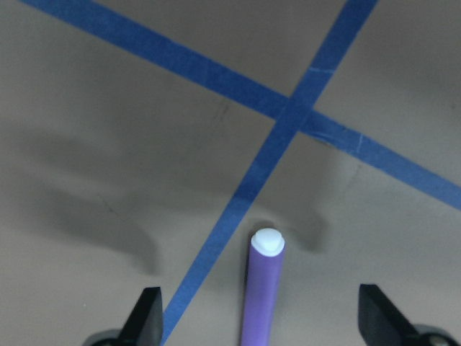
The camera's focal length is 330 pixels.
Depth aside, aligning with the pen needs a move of 0.1 centimetres to the right and 0.3 centimetres up.
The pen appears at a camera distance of 16.1 centimetres.
